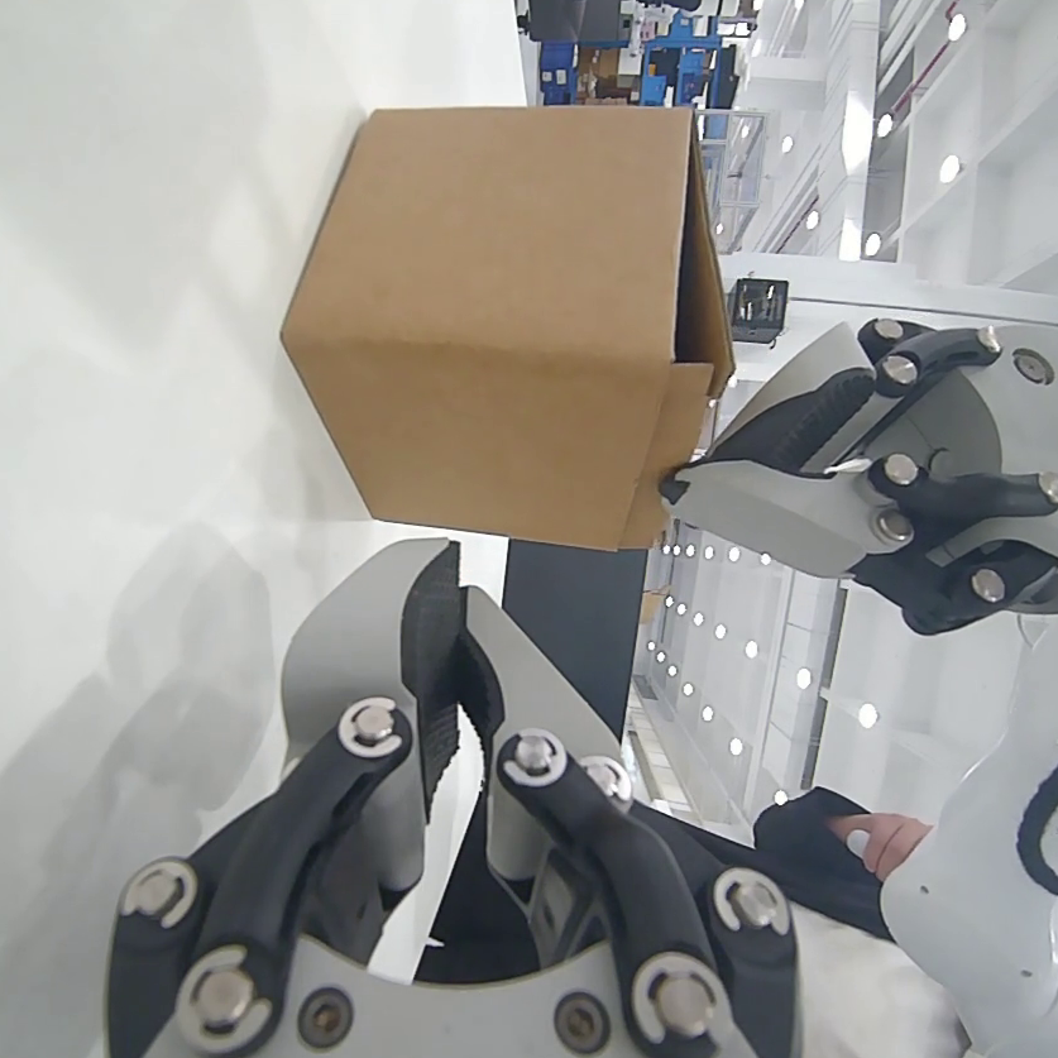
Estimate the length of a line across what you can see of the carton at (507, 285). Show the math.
Physical span ≈ 11.0 cm
Opposite edges: (507, 108), (507, 536)
Apparent span = 536 - 108 = 428 px
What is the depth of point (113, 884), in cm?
9.1
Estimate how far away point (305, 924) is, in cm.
6.8
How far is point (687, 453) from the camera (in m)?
0.14
